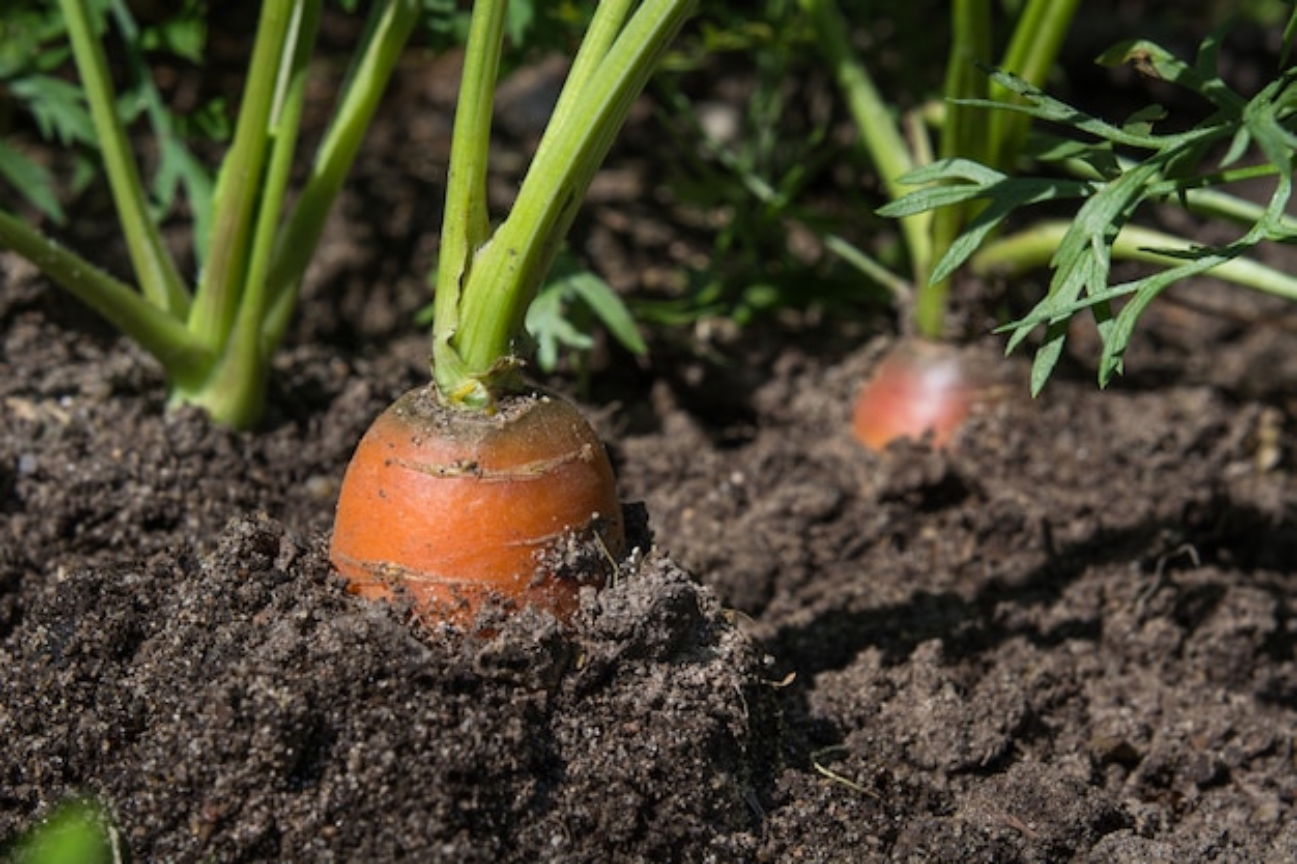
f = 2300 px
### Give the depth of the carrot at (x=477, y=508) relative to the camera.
About 324 mm

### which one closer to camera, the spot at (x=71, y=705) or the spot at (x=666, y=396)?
The spot at (x=71, y=705)

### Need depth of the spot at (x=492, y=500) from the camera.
About 324 mm

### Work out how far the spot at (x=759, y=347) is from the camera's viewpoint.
About 467 mm

